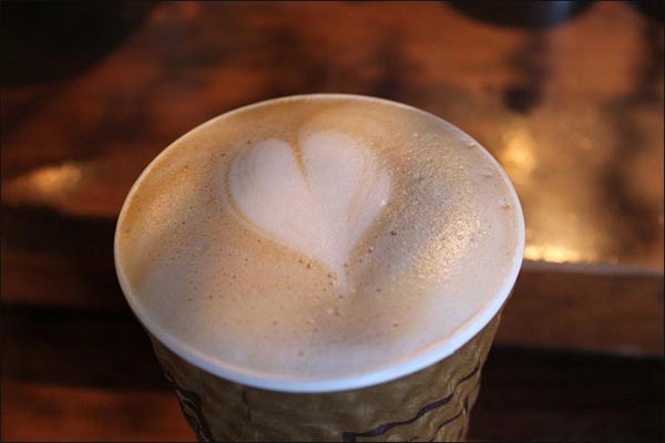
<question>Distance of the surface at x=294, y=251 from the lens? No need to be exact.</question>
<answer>roughly 0.23m</answer>
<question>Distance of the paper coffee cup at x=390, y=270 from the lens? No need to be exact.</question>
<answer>roughly 0.22m</answer>
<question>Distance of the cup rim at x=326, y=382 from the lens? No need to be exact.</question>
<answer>roughly 0.21m</answer>
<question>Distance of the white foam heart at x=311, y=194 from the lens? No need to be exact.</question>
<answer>roughly 0.24m</answer>
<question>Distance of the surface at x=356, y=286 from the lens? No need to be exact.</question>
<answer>roughly 0.22m</answer>
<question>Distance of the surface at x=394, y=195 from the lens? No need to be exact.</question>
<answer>roughly 0.24m</answer>
